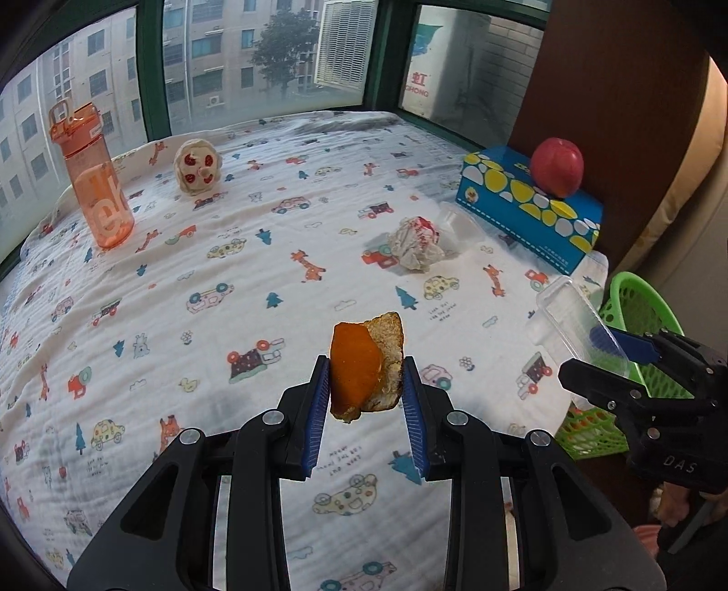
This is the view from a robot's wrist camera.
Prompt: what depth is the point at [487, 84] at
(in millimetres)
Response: 849

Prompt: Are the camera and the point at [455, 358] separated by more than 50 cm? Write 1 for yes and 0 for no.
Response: 0

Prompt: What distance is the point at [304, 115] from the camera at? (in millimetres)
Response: 592

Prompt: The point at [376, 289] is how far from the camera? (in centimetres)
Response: 28.5

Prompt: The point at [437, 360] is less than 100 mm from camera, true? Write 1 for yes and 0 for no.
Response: 0

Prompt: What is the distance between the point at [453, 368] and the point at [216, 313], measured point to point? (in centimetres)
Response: 22.6

